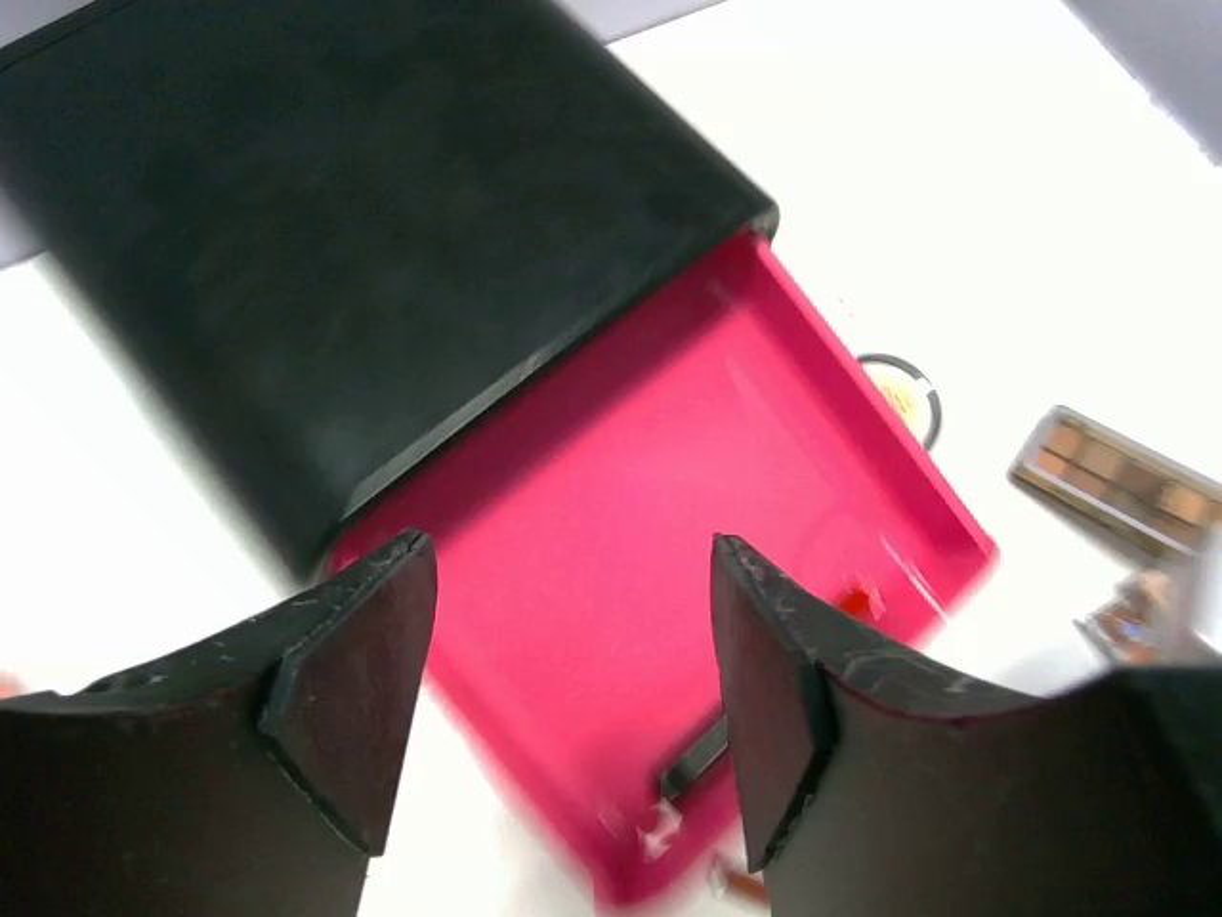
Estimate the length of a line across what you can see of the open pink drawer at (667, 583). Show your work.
Actual size ≈ 17.2 cm
Edge pixels: (470, 739), (891, 407)
Apparent size = sqrt((891 - 470)^2 + (739 - 407)^2) = 536 px
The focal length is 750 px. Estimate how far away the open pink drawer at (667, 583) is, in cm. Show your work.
Distance = focal length * actual size / apparent size = 750 * 17.2 / 536 = 24.1 cm
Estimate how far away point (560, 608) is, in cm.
24.6
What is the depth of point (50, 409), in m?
0.382
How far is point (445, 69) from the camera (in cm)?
23.3
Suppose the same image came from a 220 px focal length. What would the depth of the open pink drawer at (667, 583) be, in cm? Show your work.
Distance = focal length * actual size / apparent size = 220 * 17.2 / 536 = 7.1 cm
